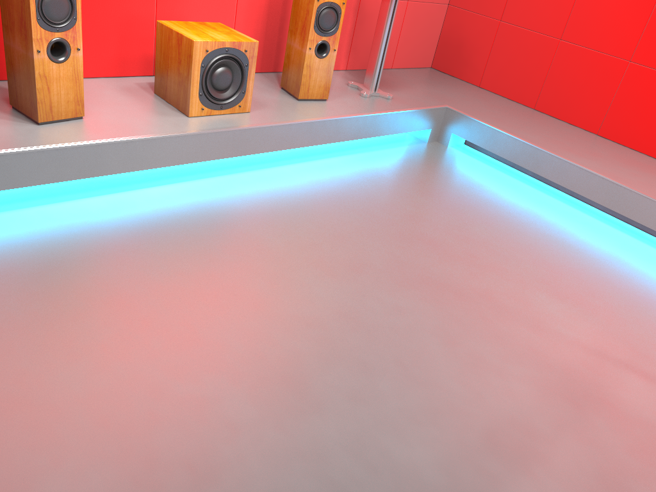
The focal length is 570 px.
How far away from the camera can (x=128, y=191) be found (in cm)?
251

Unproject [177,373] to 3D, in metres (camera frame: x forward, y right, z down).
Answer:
(1.65, -0.44, 0.37)

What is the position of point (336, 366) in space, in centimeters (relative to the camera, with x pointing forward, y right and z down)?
(180, 3, 38)

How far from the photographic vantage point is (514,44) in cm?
419

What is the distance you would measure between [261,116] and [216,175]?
0.40m

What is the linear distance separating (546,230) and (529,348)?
1.10m

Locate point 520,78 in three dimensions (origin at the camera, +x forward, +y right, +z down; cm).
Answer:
(421, 143, -124)

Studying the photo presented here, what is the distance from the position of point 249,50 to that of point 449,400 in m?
1.90

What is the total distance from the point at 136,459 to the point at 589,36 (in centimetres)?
379

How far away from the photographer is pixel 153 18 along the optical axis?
299 cm

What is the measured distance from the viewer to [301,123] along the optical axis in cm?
298

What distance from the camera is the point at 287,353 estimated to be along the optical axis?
71.2 inches

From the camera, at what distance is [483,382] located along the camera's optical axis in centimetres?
187

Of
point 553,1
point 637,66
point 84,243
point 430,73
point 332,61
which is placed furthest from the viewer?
point 430,73

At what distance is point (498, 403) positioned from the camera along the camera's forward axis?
1.79m

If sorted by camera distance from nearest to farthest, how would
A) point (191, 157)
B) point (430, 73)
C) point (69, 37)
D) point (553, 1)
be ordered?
point (69, 37) < point (191, 157) < point (553, 1) < point (430, 73)

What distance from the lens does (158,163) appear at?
252cm

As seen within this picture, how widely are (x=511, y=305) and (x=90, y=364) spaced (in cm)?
158

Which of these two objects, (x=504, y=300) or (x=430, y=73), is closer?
(x=504, y=300)

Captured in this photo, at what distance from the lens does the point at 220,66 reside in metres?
2.71

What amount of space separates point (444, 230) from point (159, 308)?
57.4 inches

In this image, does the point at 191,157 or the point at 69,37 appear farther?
the point at 191,157

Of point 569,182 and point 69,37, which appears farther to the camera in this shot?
point 569,182
